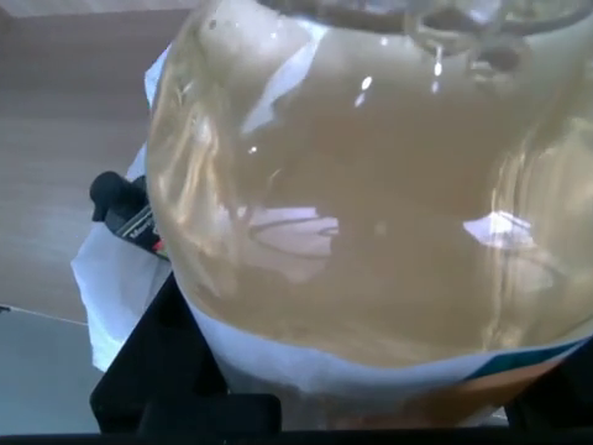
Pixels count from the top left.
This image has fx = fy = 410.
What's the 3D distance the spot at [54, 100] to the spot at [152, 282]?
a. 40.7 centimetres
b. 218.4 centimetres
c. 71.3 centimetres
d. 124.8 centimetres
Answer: a
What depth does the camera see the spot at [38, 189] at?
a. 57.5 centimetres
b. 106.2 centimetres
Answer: a
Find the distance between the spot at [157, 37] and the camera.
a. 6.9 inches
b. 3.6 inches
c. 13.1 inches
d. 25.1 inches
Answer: d
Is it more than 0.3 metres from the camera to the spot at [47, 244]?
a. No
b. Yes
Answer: b
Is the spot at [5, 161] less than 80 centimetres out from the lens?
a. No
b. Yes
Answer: b
